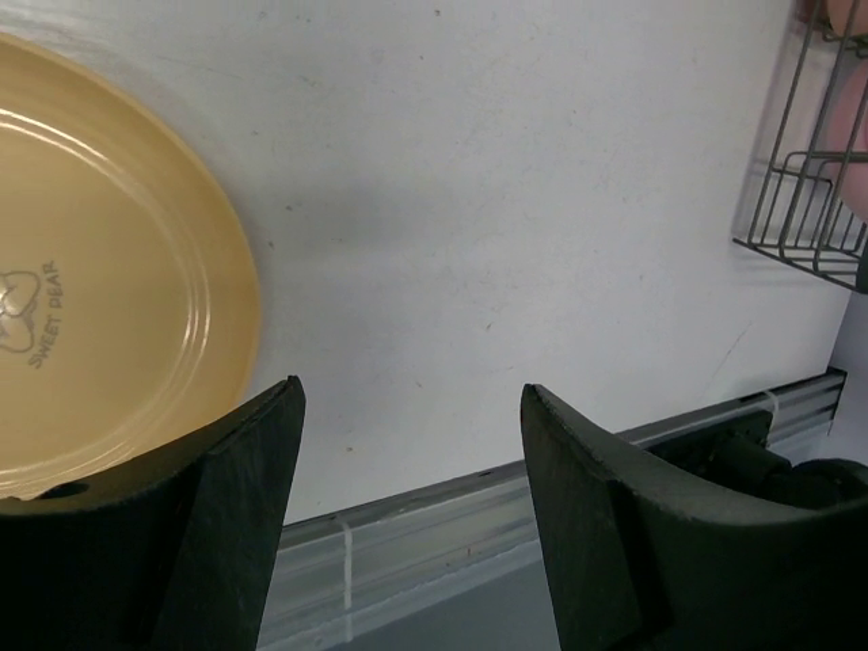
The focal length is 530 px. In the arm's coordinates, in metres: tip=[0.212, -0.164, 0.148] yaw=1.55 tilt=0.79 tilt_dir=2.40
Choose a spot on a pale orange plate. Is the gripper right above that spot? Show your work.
Pale orange plate: at (130, 290)
Spot straight below the gripper: (263, 287)
Offset right in the image ~ -0.057 m
Offset up in the image ~ 0.007 m
Image right, in the arm's axes = (cos(yaw), sin(yaw)) = (cos(1.55), sin(1.55)) = (0.021, 1.000)
Image up, in the arm's axes = (-sin(yaw), cos(yaw)) = (-1.000, 0.021)
Move = offset right * image right + offset up * image up = -0.057 * (0.021, 1.000) + 0.007 * (-1.000, 0.021) = (-0.008, -0.057) m
Target = tip + move = (0.212, -0.164) + (-0.008, -0.057) = (0.204, -0.221) m
Length of the move = sqrt((-0.008)**2 + (-0.057)**2) = 0.058 m
Lined up (within 0.02 m)? 0.058 >= 0.02, so no
